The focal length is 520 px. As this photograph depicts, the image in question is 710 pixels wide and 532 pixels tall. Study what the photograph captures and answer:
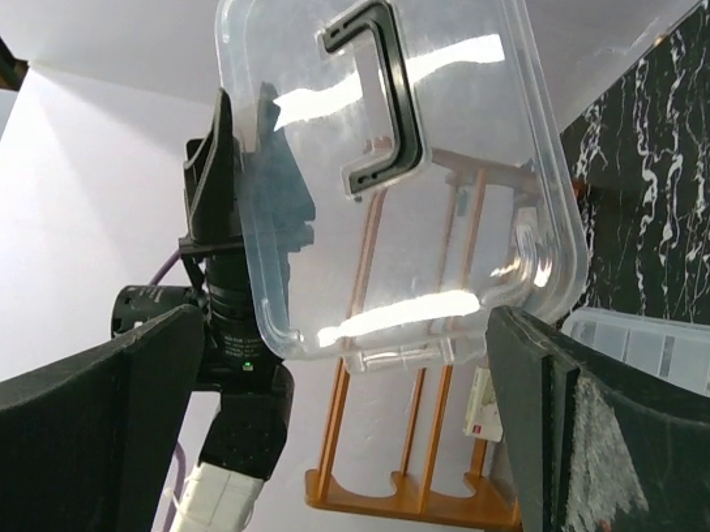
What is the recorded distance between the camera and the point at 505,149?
181 millimetres

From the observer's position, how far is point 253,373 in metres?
0.38

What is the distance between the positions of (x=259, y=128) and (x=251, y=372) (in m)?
0.19

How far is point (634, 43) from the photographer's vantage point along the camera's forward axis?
646 mm

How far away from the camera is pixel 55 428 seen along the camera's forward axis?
0.08 metres

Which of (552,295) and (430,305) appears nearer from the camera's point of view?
(552,295)

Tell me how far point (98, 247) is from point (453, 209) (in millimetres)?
846

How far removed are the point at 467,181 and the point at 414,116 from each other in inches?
1.35

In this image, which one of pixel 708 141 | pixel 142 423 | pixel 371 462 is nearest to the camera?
pixel 142 423

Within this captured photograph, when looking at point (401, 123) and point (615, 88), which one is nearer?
point (401, 123)

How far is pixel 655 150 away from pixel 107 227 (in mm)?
845

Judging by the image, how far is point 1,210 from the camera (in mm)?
888

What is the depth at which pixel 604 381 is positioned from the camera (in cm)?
8.5

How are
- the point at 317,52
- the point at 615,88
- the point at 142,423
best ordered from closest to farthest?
the point at 142,423 → the point at 317,52 → the point at 615,88

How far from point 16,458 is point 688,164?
1.996ft

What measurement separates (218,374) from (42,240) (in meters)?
0.68

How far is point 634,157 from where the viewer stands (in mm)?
612

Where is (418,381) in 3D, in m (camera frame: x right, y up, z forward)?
(0.106, -0.192, 0.855)

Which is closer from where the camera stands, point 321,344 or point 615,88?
point 321,344

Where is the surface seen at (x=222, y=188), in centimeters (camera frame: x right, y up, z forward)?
(-7.2, 4.2, 28.0)

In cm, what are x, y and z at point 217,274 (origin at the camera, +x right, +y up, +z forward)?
(-8.9, -0.5, 33.7)

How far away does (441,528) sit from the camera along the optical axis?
861 millimetres

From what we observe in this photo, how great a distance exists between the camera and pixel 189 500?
38.0cm
